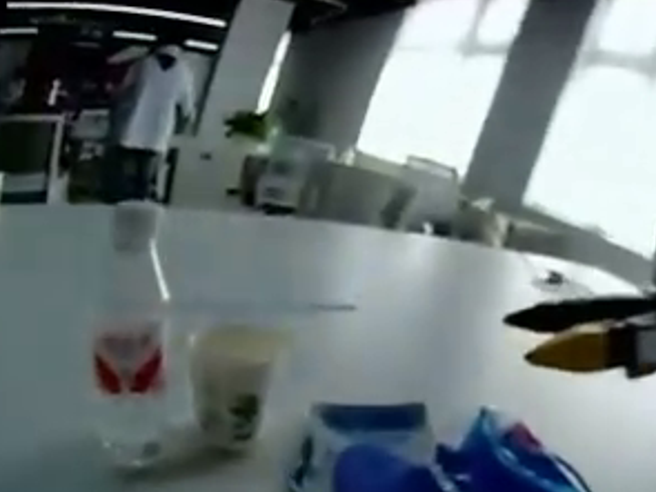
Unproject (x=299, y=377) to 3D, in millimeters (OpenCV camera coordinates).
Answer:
(-32, 131, 470)

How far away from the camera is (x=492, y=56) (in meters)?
3.392

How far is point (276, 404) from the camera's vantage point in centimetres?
41.5

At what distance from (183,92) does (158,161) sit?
431mm

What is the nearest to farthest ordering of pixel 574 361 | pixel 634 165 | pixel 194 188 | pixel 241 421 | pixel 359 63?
pixel 574 361 < pixel 241 421 < pixel 634 165 < pixel 194 188 < pixel 359 63

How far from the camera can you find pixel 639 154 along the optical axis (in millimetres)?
2278

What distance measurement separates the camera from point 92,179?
2848 millimetres

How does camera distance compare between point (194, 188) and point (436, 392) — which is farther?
point (194, 188)

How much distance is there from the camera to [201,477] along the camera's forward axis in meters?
0.303

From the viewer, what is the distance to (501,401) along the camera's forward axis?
19.33 inches

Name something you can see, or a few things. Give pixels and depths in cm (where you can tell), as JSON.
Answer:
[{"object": "pale paper cup", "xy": [236, 384], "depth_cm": 31.2}, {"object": "crinkled bright blue packet", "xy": [519, 490], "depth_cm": 27.3}, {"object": "clear plastic water bottle", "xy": [130, 357]}]

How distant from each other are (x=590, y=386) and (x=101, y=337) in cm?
62.9

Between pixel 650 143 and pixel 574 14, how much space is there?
1220 mm

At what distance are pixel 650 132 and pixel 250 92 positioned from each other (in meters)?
4.457

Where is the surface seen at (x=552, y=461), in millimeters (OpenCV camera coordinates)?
(179, 174, 322)

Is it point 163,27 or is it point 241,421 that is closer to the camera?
point 241,421

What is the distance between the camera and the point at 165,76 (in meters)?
2.597

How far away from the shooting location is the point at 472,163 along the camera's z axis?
339.5 cm
